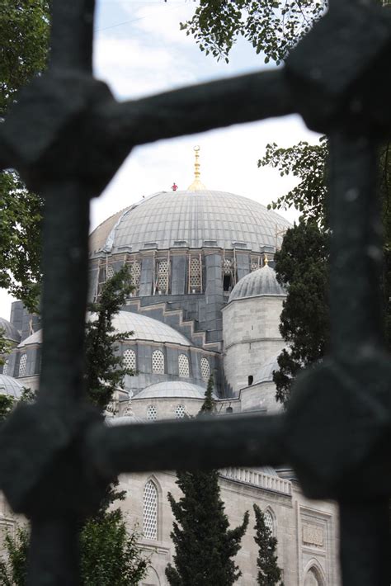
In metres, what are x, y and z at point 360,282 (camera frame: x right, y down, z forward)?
(0.32, -0.02, 1.97)

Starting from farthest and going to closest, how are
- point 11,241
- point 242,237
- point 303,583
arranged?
point 242,237 > point 303,583 > point 11,241

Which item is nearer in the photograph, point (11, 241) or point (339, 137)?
point (339, 137)

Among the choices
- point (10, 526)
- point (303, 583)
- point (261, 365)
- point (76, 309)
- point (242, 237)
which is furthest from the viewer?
point (242, 237)

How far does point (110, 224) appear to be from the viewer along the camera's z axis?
262 feet

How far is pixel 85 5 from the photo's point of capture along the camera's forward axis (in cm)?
237

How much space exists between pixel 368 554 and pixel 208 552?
26977 millimetres

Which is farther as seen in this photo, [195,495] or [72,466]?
[195,495]

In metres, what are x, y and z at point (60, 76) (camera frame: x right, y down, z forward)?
(-0.30, -0.48, 2.25)

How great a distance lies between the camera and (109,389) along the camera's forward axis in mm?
18438

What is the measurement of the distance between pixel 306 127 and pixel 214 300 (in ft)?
211

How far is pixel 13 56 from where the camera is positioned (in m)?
13.7

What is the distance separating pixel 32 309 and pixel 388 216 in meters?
5.73

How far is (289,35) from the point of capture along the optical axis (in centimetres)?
1182

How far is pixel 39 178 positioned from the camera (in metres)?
2.27

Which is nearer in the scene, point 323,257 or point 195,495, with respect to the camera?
point 323,257

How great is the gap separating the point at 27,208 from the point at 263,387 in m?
39.7

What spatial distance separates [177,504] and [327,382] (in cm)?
2815

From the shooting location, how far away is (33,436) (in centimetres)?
209

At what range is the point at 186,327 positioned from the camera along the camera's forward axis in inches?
2640

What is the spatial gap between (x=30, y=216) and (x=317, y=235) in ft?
28.6

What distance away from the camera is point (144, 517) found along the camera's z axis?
3581 cm

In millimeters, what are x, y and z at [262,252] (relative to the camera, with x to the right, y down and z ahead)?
(4848, -2945, 73000)
